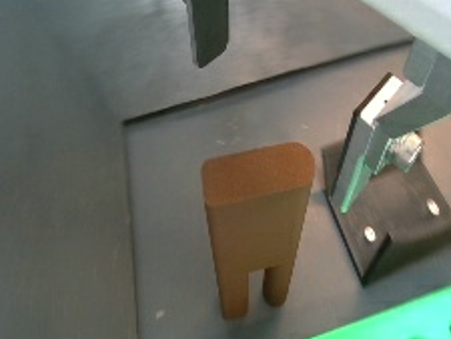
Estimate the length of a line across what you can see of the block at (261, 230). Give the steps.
Real size ≈ 5.5 cm
Edges: (212, 238), (301, 224)
Size in pixels = √((301 - 212)² + (238 - 224)²) = 90 px
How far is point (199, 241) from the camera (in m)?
0.320
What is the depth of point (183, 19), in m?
0.382
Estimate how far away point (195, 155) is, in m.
0.368
